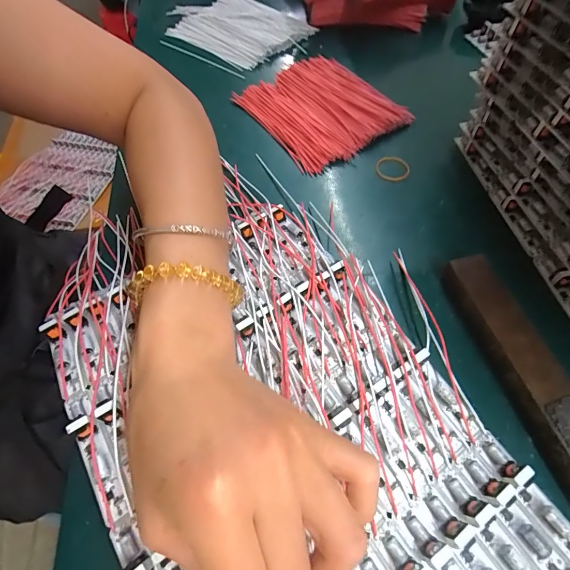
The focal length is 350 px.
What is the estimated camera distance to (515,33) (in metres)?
0.268

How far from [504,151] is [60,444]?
0.482 metres

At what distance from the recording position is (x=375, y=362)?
0.221 metres

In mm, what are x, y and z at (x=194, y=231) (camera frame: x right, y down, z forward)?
(-51, -30, 199)

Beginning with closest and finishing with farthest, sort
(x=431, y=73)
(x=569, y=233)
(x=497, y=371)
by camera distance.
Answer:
(x=497, y=371) < (x=569, y=233) < (x=431, y=73)

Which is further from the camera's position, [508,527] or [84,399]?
[84,399]

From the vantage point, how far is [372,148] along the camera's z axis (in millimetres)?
354

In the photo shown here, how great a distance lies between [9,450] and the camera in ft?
1.050

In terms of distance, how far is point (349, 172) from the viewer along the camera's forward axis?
342 millimetres

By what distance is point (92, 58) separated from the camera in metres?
0.240

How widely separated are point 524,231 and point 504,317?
0.104m

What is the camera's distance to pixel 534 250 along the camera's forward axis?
0.282m

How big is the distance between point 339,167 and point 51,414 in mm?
358

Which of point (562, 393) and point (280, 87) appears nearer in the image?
point (562, 393)

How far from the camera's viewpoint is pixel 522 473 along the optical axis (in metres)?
0.182

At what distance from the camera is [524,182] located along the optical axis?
0.940 feet

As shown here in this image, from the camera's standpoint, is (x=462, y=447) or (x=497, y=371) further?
(x=497, y=371)

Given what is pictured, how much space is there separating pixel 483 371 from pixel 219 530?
7.55 inches

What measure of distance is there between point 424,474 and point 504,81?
311 millimetres

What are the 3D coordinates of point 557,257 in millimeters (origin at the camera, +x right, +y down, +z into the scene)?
(207, -21, 268)

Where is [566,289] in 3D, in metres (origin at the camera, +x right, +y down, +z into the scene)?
(0.205, 0.003, 0.256)

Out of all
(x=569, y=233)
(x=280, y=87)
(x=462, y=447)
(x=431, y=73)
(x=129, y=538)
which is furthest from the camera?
(x=431, y=73)

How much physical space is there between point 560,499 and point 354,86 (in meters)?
0.405
